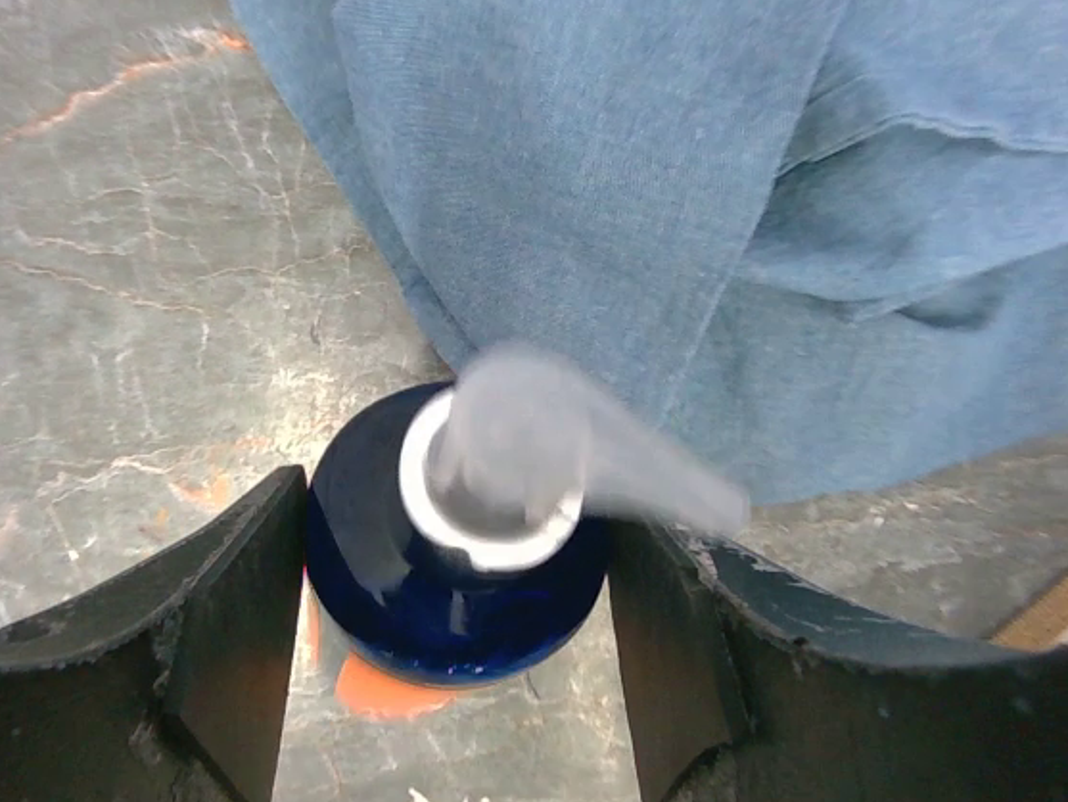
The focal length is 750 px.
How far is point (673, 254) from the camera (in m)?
0.18
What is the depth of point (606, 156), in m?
0.18
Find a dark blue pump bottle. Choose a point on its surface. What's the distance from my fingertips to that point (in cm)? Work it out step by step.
Where the fingertips would meet: pixel (456, 479), depth ≈ 14.9 cm
Dark blue pump bottle: pixel (428, 618), depth ≈ 11.3 cm
Ahead = object depth - fingertip depth = 11.3 - 14.9 = -3.6 cm
Right of the fingertips ≈ -0.4 cm
Down from the fingertips ≈ 1.7 cm
Distance = √(ahead² + right² + down²) = √((-3.6)² + (-0.4)² + 1.7²) = 4.0 cm
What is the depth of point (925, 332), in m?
0.20
